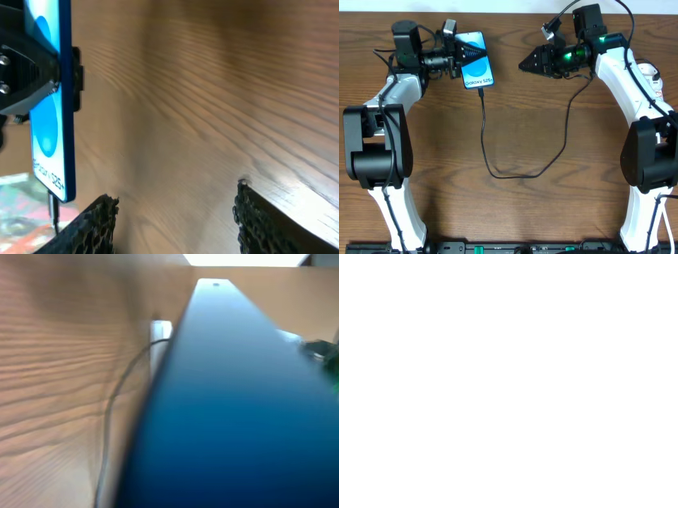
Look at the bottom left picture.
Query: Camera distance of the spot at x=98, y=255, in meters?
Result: 0.346 meters
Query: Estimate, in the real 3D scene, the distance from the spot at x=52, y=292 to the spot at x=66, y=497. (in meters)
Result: 0.223 meters
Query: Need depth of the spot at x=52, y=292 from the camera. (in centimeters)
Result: 27.2 centimeters
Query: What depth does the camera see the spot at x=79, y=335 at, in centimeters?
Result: 32.0 centimeters
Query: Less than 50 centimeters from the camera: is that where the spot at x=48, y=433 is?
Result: yes
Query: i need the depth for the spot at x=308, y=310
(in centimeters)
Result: 83.0 centimeters
